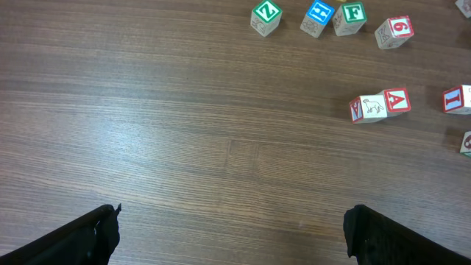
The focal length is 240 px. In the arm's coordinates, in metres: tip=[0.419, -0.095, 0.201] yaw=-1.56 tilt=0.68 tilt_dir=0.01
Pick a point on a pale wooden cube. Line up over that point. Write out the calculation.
Pale wooden cube: pixel (369, 111)
Spot straight below the gripper: (234, 196)
Gap right in the image ~ 0.162 m
Gap up in the image ~ 0.103 m
Image right, in the arm's axes = (cos(yaw), sin(yaw)) = (cos(-1.56), sin(-1.56)) = (0.011, -1.000)
Image up, in the arm's axes = (-sin(yaw), cos(yaw)) = (1.000, 0.011)
Move = gap right * image right + gap up * image up = 0.162 * (0.011, -1.000) + 0.103 * (1.000, 0.011) = (0.105, -0.161) m
Target = tip + move = (0.419, -0.095) + (0.105, -0.161) = (0.524, -0.256) m
Distance to move = sqrt(0.105**2 + (-0.161)**2) = 0.192 m
Lined up already (within 0.02 m)? 0.192 >= 0.02, so no
